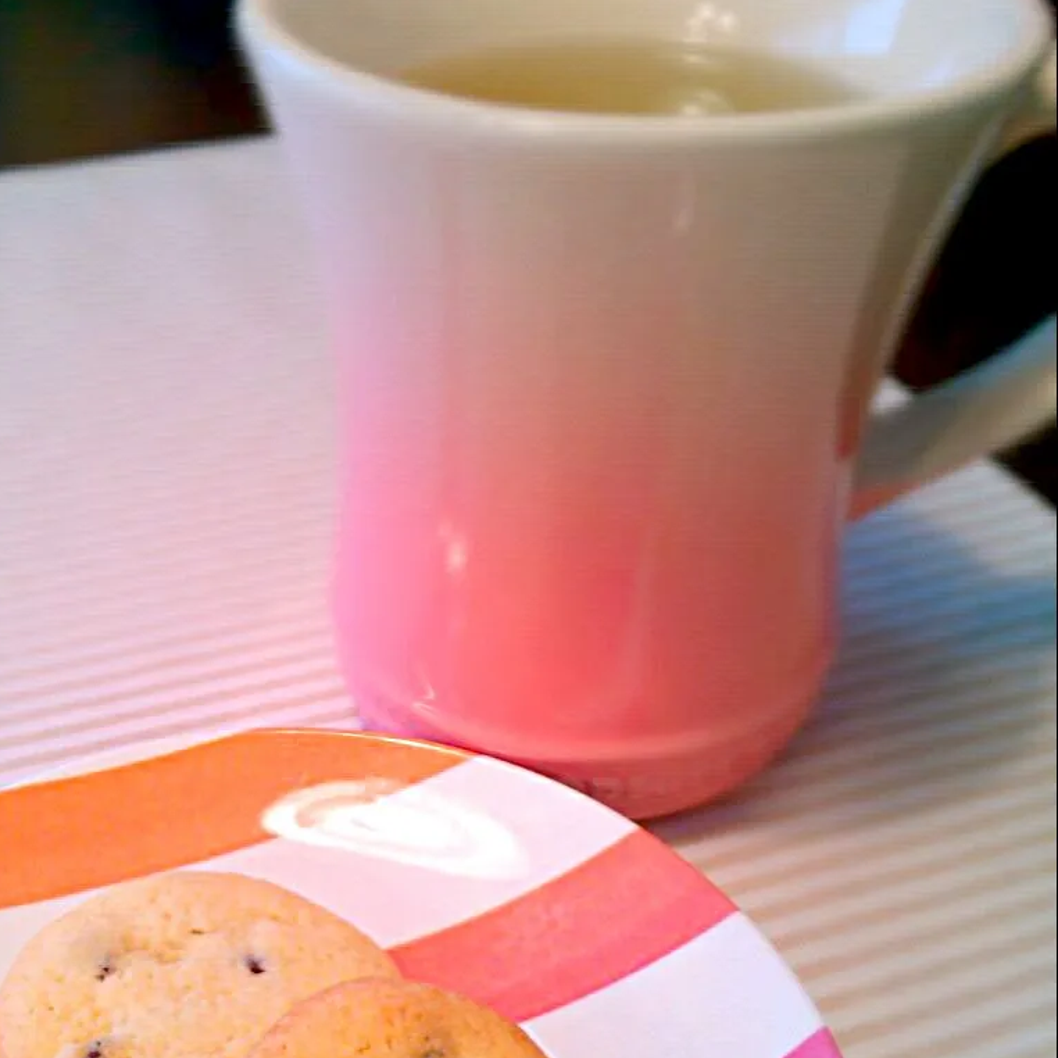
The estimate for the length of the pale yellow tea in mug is 2.5 in.
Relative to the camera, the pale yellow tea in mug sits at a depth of 12.0 in.
